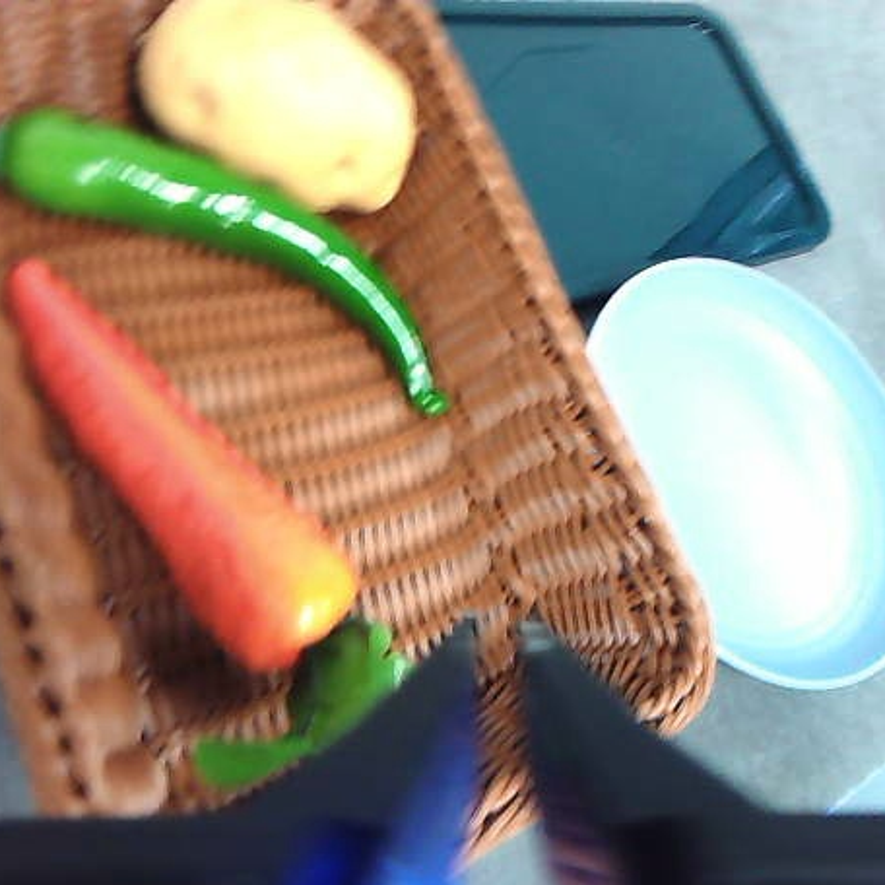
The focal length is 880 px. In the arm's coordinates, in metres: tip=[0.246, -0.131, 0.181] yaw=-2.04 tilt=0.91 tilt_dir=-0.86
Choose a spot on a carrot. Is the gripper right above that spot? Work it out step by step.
Carrot: pixel (177, 466)
Where the gripper would land: (249, 802)
Offset right in the picture ≈ -0.038 m
Offset up in the picture ≈ 0.080 m
Picture right, in the arm's axes = (cos(yaw), sin(yaw)) = (cos(-2.04), sin(-2.04)) = (-0.452, -0.892)
Picture up, in the arm's axes = (-sin(yaw), cos(yaw)) = (0.892, -0.452)
Move = offset right × picture right + offset up × picture up = -0.038 × (-0.452, -0.892) + 0.080 × (0.892, -0.452) = (0.089, -0.002) m
Target = tip + move = (0.246, -0.131) + (0.089, -0.002) = (0.335, -0.133) m
Distance to move = √(0.089² + (-0.002)²) = 0.089 m
Lined up (within 0.02 m)? 0.089 ≥ 0.02, so no
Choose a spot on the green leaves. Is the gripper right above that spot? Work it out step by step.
Green leaves: pixel (321, 689)
Where the gripper would land: (249, 802)
Offset right in the picture ≈ 0.007 m
Offset up in the picture ≈ 0.024 m
Picture right, in the arm's axes = (cos(yaw), sin(yaw)) = (cos(-2.04), sin(-2.04)) = (-0.452, -0.892)
Picture up, in the arm's axes = (-sin(yaw), cos(yaw)) = (0.892, -0.452)
Move = offset right × picture right + offset up × picture up = 0.007 × (-0.452, -0.892) + 0.024 × (0.892, -0.452) = (0.018, -0.017) m
Target = tip + move = (0.246, -0.131) + (0.018, -0.017) = (0.264, -0.148) m
Distance to move = √(0.018² + (-0.017)²) = 0.025 m
Lined up (within 0.02 m)? 0.025 ≥ 0.02, so no
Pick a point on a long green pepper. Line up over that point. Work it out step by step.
Long green pepper: pixel (233, 212)
Where the gripper would land: (249, 802)
Offset right in the picture ≈ -0.035 m
Offset up in the picture ≈ 0.176 m
Picture right, in the arm's axes = (cos(yaw), sin(yaw)) = (cos(-2.04), sin(-2.04)) = (-0.452, -0.892)
Picture up, in the arm's axes = (-sin(yaw), cos(yaw)) = (0.892, -0.452)
Move = offset right × picture right + offset up × picture up = -0.035 × (-0.452, -0.892) + 0.176 × (0.892, -0.452) = (0.173, -0.048) m
Target = tip + move = (0.246, -0.131) + (0.173, -0.048) = (0.419, -0.179) m
Distance to move = √(0.173² + (-0.048)²) = 0.180 m
Lined up before moving (within 0.02 m)? 0.180 ≥ 0.02, so no
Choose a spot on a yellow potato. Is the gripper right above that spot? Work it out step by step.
Yellow potato: pixel (276, 98)
Where the gripper would land: (249, 802)
Offset right in the picture ≈ -0.031 m (measured parallel to the ground, though from here the point appears right of the landing spot)
Offset up in the picture ≈ 0.203 m
Picture right, in the arm's axes = (cos(yaw), sin(yaw)) = (cos(-2.04), sin(-2.04)) = (-0.452, -0.892)
Picture up, in the arm's axes = (-sin(yaw), cos(yaw)) = (0.892, -0.452)
Move = offset right × picture right + offset up × picture up = -0.031 × (-0.452, -0.892) + 0.203 × (0.892, -0.452) = (0.195, -0.064) m
Target = tip + move = (0.246, -0.131) + (0.195, -0.064) = (0.441, -0.195) m
Distance to move = √(0.195² + (-0.064)²) = 0.205 m
Lined up (within 0.02 m)? 0.205 ≥ 0.02, so no
